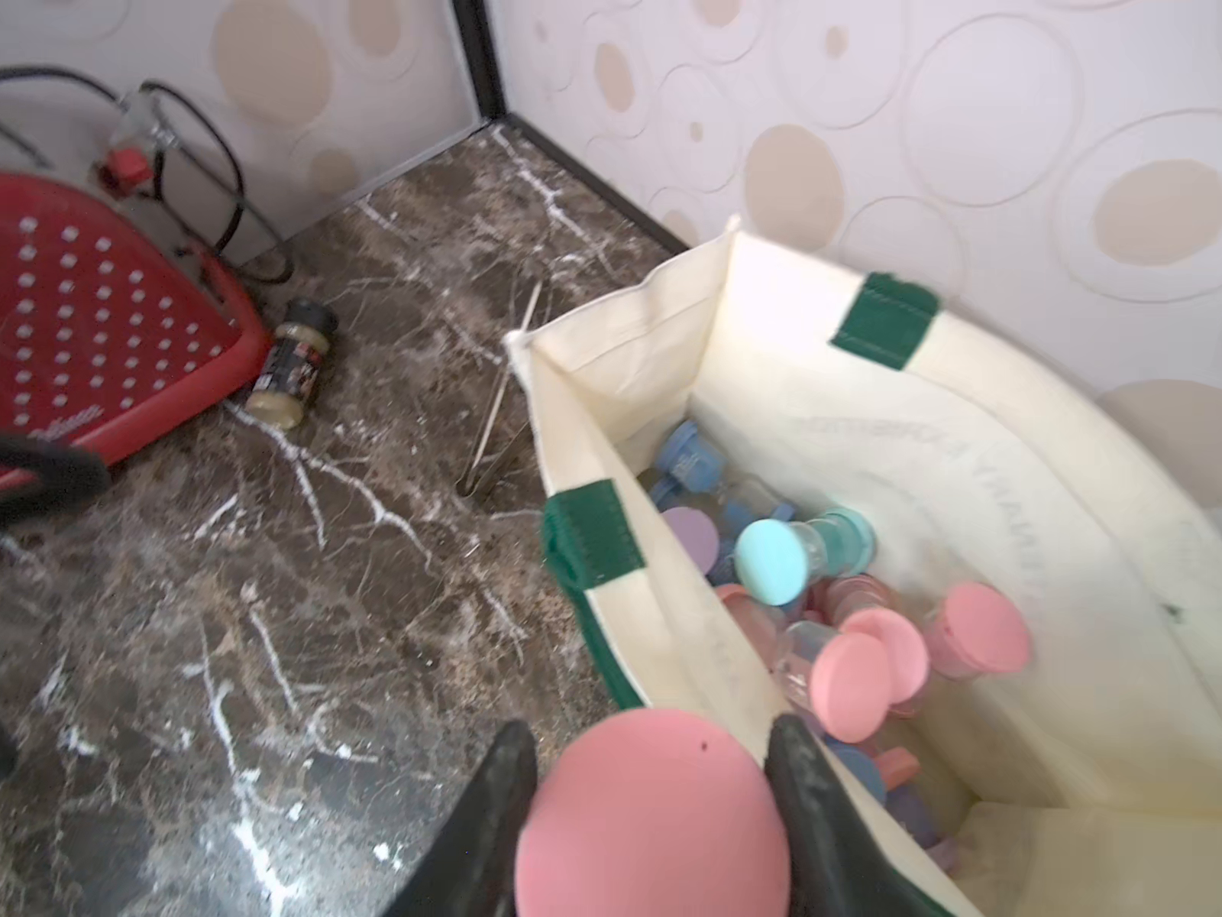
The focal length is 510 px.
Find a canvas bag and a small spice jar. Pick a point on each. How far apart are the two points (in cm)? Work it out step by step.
Canvas bag: pixel (1166, 717), depth ≈ 20.5 cm
Small spice jar: pixel (280, 396), depth ≈ 42.2 cm
Difference in the image plane ≈ 53.1 cm
Depth difference = 42.2 − 20.5 = 21.7 cm
Total distance = √(difference in the image plane² + depth difference²) = √(53.1² + 21.7²) = 57.4 cm
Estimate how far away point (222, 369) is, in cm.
42.6
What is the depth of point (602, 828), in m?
0.074
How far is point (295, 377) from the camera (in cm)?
43.4
